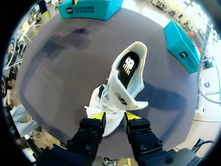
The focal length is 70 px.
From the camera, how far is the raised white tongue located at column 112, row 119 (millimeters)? 158 mm
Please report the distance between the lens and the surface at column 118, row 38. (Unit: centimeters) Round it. 28 cm
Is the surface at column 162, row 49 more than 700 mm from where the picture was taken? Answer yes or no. no
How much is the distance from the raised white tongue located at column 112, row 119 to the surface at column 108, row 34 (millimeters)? 333 mm
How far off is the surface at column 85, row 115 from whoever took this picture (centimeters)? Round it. 22 cm
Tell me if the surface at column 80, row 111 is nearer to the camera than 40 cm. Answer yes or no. yes
